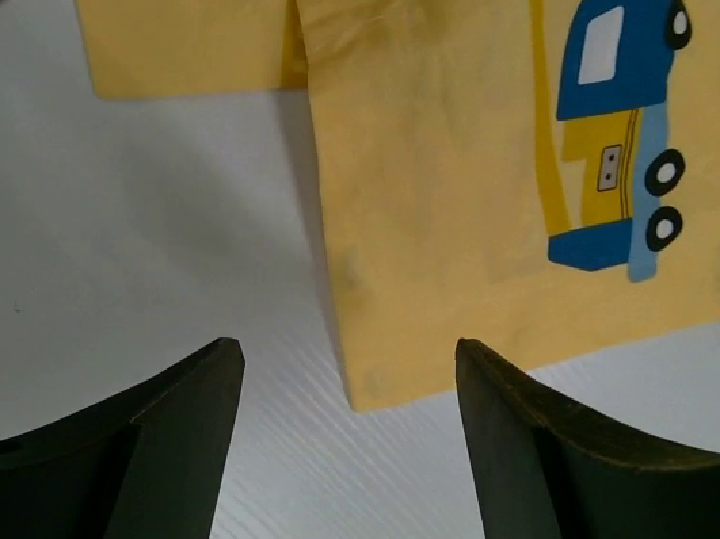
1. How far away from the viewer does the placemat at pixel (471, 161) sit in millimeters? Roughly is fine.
184
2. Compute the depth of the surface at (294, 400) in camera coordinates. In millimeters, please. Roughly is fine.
191
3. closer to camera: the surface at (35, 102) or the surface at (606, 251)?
surface at (35, 102)
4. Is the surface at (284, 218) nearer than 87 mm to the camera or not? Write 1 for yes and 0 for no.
0
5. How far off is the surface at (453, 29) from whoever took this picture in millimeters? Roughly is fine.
168
